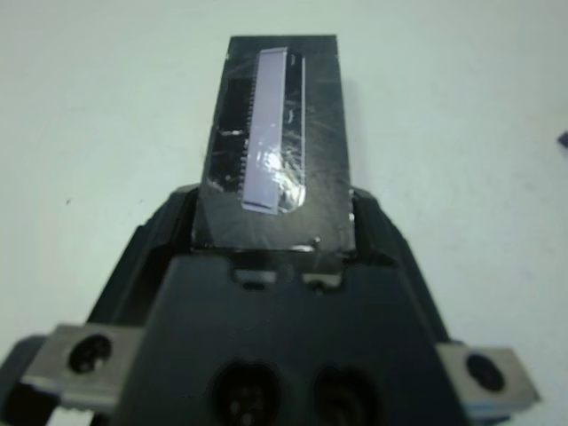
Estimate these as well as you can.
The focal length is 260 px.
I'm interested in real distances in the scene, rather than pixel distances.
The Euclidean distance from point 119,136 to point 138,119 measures 0.029 m.
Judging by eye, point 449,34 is 0.323 m from the camera.
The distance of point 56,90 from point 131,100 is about 0.108 m.
